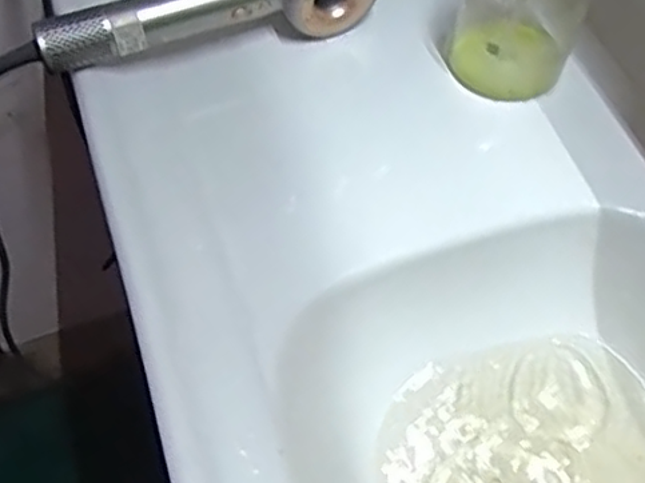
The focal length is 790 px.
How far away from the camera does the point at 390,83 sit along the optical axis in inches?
25.21

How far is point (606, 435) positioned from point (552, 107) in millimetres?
235

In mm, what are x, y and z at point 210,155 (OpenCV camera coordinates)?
(-86, -66, 600)

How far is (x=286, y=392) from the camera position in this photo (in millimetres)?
520

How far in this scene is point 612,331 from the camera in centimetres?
58.1

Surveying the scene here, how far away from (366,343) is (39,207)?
0.58 m

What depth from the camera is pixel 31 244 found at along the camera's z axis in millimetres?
1022

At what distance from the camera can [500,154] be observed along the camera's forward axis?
0.64m

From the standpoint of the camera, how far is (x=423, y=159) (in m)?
0.64

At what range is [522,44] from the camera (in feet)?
1.88

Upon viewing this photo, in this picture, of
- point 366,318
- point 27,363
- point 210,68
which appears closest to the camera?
point 366,318

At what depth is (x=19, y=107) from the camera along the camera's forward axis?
2.574 ft

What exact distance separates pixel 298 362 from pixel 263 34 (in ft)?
0.83

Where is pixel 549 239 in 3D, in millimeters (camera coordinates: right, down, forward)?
(156, -2, 550)

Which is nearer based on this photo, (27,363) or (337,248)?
(337,248)

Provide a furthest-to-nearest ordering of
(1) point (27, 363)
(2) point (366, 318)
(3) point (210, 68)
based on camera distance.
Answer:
(1) point (27, 363) > (3) point (210, 68) > (2) point (366, 318)

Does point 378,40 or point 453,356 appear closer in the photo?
point 453,356

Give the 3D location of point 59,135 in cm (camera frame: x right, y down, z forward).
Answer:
(-29.1, -11.7, 86.1)

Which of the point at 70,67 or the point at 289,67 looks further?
the point at 289,67

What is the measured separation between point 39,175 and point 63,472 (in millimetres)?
676

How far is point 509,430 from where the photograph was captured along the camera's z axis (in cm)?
56.1

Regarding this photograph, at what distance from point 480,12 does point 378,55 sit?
0.321ft

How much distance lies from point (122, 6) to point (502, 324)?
1.159 ft
